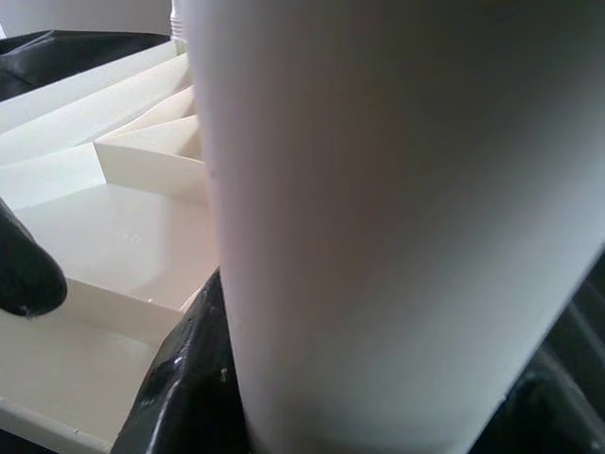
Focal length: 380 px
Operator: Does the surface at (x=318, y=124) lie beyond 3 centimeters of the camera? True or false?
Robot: True.
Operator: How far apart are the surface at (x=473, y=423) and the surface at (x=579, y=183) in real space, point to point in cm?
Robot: 3.9 centimeters.
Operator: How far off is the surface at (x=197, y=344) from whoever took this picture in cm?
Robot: 6.0 centimeters.
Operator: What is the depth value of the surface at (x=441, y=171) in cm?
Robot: 4.4 centimeters.
